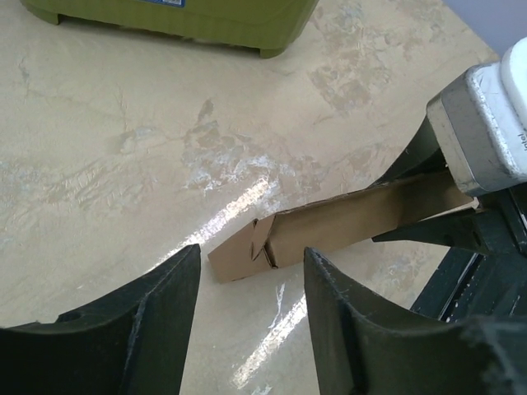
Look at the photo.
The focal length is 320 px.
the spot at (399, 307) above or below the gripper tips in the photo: below
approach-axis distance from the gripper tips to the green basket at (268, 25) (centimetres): 31
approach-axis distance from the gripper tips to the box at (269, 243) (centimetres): 3
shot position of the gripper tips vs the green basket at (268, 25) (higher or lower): lower
